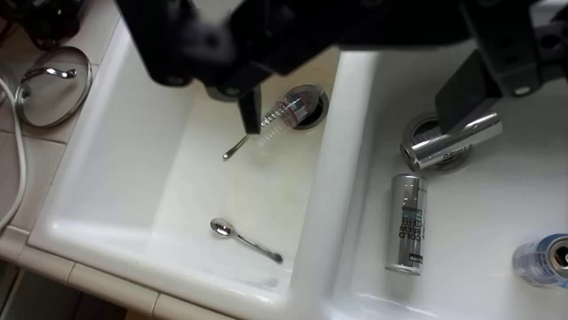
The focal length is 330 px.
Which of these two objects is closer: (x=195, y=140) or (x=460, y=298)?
(x=460, y=298)

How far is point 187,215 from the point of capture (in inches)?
16.40

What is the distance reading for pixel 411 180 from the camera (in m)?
0.329

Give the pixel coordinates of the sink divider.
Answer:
(333,187)

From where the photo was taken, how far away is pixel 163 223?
421mm

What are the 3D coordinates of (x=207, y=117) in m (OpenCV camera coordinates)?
(-0.105, -0.060, 0.438)

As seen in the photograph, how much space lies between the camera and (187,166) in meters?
0.430

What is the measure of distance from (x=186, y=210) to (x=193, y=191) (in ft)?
0.083

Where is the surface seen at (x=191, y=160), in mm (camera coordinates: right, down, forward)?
(-126, -1, 431)

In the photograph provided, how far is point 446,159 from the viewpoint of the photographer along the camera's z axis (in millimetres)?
346

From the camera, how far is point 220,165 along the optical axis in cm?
42.1

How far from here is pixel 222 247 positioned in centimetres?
39.5

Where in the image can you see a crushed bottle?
[293,109]

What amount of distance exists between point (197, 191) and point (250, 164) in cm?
7.8

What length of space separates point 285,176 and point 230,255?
11.4cm

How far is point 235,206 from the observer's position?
0.404 m

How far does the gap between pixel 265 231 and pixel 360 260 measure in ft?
0.373
